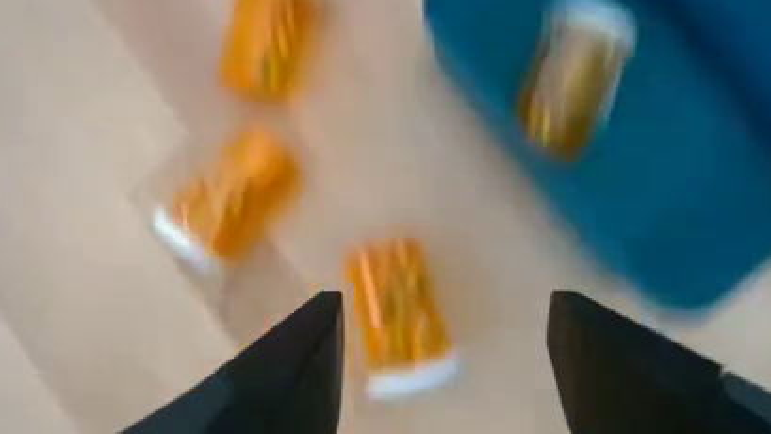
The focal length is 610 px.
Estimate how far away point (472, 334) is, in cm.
31.6
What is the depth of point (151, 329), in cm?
31.8
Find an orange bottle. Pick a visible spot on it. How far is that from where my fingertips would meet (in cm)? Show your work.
Where the fingertips would meet: pixel (443, 320), depth: about 10.9 cm
Orange bottle: pixel (408, 346), depth: about 29.4 cm
Forward = object depth - fingertip depth = 29.4 - 10.9 = 18.5 cm
Right of the fingertips: about 0.1 cm
Down from the fingertips: about 4.4 cm
Distance = sqrt(forward^2 + right^2 + down^2) = sqrt(18.5^2 + 0.1^2 + 4.4^2) = 19.0 cm
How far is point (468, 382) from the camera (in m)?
0.315
